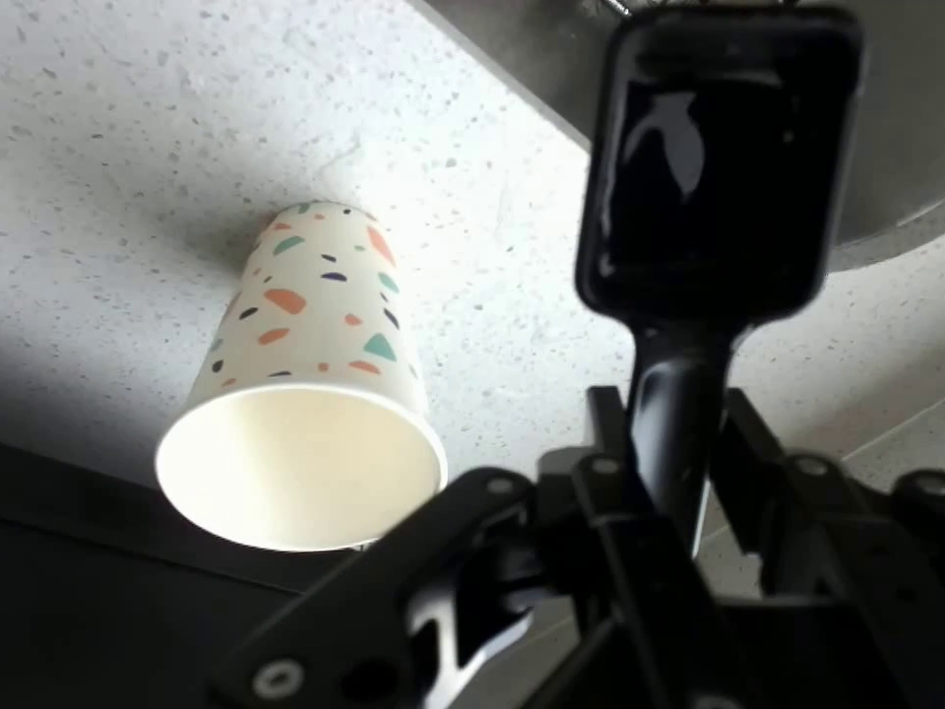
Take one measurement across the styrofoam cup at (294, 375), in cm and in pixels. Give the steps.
Actual span ≈ 8.0 cm
Opposite edges: (214, 337), (442, 446)
Apparent span = √((442 − 214)² + (446 − 337)²) = 253 px
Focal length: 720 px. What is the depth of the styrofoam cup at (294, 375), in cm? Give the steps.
Distance from the camera = focal length × actual span ÷ apparent span = 720 × 8.0 ÷ 253 = 22.8 cm
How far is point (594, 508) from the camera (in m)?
0.11
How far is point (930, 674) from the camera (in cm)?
7.4
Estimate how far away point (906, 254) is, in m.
0.35
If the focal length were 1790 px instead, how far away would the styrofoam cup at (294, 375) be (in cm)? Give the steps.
Distance from the camera = focal length × actual span ÷ apparent span = 1790 × 8.0 ÷ 253 = 56.6 cm
